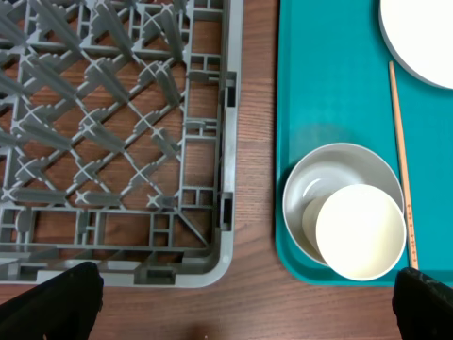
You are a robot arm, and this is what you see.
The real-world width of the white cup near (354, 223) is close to 7.6 centimeters.
